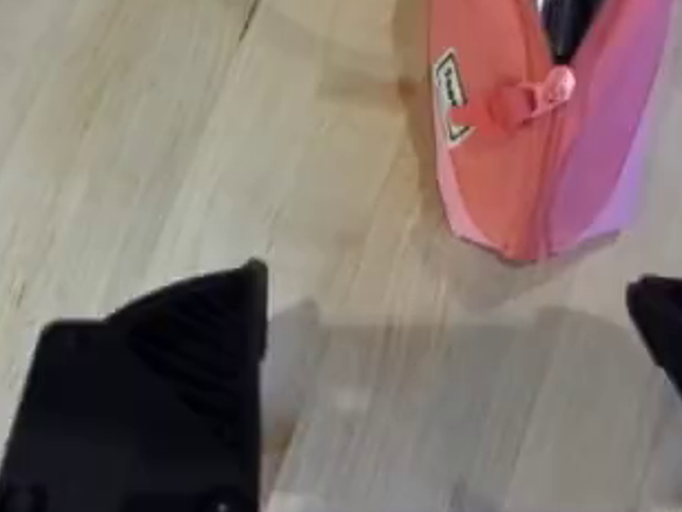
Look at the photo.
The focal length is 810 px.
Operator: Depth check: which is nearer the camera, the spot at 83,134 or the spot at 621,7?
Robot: The spot at 621,7
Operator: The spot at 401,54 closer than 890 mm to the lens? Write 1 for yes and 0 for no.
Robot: 1
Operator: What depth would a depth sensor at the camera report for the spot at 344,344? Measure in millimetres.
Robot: About 360 mm
